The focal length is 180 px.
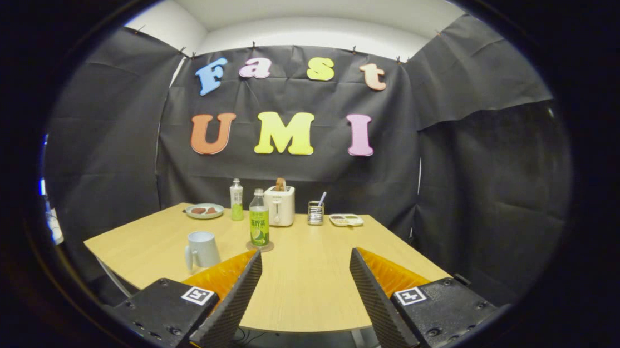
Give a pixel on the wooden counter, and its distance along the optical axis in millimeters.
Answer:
(304, 288), 321 millimeters

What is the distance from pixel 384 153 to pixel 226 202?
3.478ft

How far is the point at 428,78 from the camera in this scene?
814mm

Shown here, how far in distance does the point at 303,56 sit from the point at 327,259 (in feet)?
4.68

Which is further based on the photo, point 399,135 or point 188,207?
point 399,135

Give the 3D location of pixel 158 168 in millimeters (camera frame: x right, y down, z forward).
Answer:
(-1076, -59, 932)

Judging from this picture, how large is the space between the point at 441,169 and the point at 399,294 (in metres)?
1.07

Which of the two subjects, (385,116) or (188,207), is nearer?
(188,207)

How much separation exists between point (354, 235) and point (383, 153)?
669 millimetres

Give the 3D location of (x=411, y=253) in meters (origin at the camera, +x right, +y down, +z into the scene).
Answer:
(0.332, 0.295, 0.460)

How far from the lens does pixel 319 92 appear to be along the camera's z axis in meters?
1.07

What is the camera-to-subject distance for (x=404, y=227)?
1.06 metres

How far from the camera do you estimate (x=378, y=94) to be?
3.495ft

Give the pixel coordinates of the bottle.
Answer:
(259, 219)

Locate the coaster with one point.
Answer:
(261, 248)

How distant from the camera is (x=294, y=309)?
9.61 inches

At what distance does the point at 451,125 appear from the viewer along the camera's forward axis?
726 millimetres

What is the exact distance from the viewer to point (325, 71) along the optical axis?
106.4 cm

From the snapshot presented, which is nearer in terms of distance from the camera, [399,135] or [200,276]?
[200,276]

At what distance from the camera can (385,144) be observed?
3.546 ft
